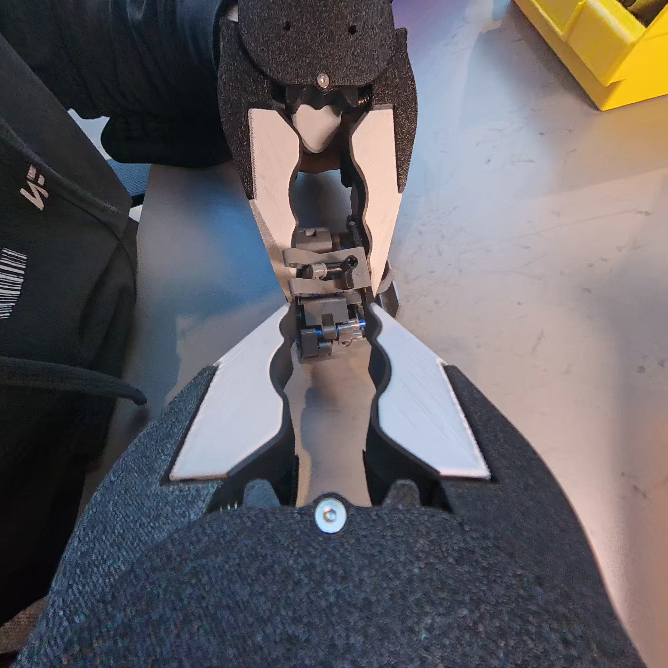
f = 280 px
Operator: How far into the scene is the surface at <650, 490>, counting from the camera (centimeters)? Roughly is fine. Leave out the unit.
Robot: 15
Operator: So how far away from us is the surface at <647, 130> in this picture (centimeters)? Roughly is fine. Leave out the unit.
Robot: 22
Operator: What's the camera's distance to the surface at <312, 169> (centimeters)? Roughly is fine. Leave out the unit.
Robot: 20
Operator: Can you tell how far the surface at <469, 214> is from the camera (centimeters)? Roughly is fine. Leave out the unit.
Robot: 22
